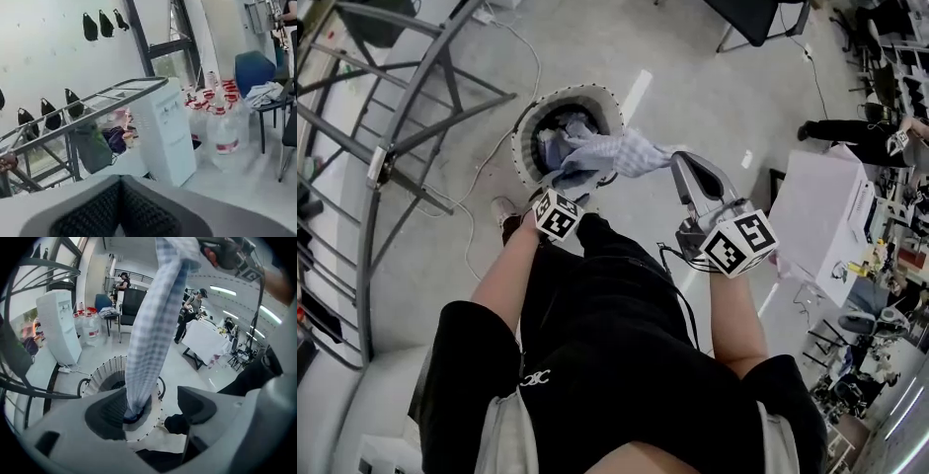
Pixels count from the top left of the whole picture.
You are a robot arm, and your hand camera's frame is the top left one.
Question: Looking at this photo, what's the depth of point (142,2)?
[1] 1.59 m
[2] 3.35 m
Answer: [1] 1.59 m

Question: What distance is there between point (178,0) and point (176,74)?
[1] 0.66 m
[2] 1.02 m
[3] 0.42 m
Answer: [2] 1.02 m

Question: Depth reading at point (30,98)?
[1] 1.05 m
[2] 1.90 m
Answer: [1] 1.05 m

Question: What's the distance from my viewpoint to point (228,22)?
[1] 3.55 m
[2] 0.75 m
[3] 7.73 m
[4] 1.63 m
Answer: [4] 1.63 m

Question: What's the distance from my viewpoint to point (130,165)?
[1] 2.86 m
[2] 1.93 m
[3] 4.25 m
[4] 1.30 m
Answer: [4] 1.30 m

